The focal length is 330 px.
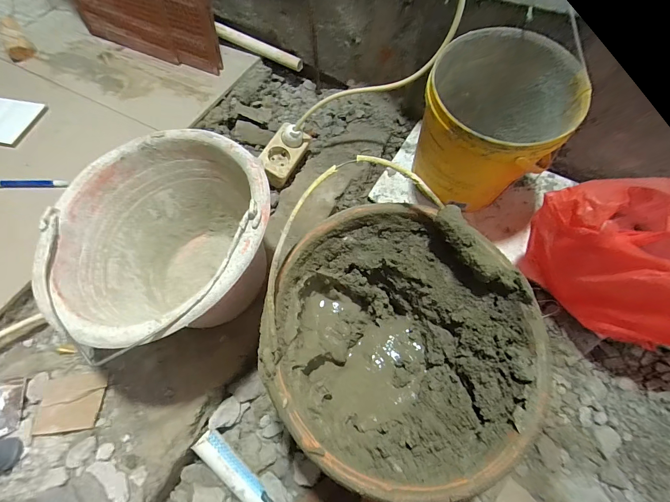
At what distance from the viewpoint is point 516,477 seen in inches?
17.66

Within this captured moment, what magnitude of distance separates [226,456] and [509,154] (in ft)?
1.657

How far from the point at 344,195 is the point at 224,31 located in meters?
0.421

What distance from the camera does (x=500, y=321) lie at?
32.9 centimetres

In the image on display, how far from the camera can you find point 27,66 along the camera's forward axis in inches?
26.98

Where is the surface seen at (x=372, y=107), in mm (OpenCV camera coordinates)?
(72, -276, 634)

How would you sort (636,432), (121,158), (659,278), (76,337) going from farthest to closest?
(636,432)
(121,158)
(659,278)
(76,337)

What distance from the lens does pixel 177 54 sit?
64.5 cm

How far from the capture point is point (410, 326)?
39.6 centimetres

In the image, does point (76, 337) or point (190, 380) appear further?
point (190, 380)

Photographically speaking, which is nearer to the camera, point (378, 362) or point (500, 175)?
point (378, 362)

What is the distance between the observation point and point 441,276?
0.366 m

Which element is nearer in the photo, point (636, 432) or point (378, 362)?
point (378, 362)

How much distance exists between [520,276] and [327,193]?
328mm

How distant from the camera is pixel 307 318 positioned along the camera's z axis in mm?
394

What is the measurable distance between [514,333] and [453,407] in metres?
0.092

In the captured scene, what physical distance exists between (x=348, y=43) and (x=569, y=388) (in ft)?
2.148

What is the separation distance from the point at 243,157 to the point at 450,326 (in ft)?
0.970

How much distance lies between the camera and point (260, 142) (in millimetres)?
635

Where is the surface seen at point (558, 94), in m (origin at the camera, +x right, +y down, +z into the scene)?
(0.296, -0.208, 0.438)

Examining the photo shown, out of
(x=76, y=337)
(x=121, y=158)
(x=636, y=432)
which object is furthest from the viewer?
(x=636, y=432)

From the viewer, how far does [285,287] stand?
1.171 ft

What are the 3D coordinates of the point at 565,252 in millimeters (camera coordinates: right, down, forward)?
(277, 2, 397)
